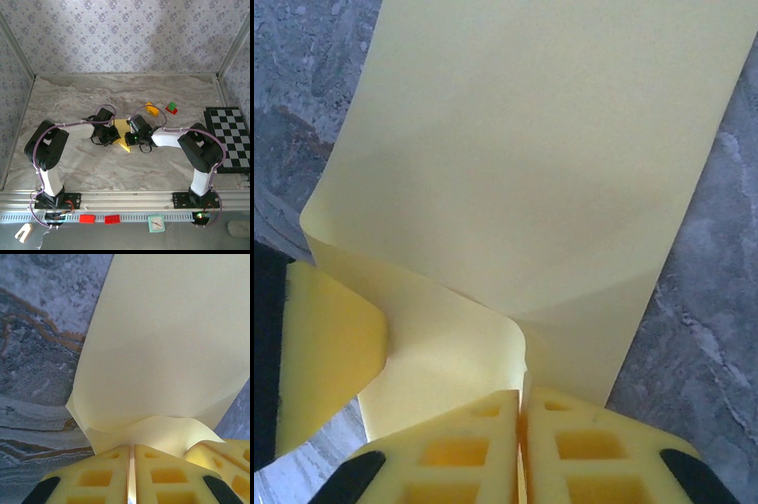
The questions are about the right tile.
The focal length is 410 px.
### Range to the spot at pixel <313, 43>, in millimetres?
About 131mm.

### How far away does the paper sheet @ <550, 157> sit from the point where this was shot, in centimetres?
About 9.7cm.

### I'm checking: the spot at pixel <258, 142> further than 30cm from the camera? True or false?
False.

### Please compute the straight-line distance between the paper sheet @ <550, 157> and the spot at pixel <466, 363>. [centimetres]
About 5.5cm.

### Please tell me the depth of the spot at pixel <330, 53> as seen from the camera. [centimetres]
About 12.8cm.

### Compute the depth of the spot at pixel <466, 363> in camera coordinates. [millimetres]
About 103mm.

